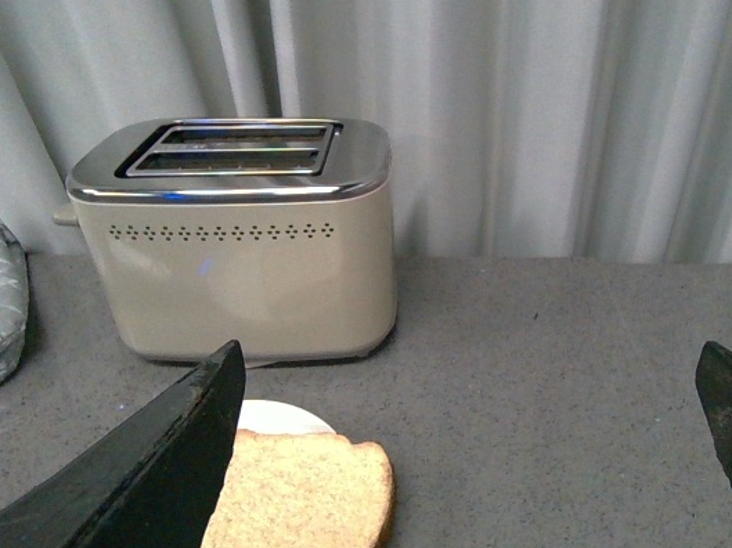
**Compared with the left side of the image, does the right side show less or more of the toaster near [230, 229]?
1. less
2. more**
1

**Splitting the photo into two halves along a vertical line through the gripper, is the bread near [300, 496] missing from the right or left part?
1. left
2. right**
2

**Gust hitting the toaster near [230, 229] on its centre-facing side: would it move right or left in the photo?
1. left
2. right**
1

